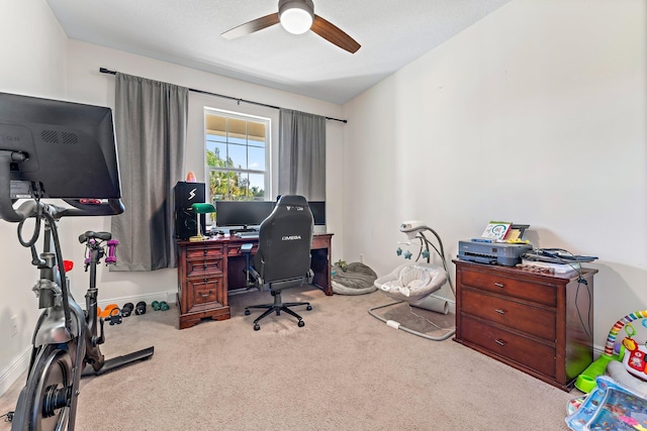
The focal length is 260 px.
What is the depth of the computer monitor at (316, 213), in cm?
368.2
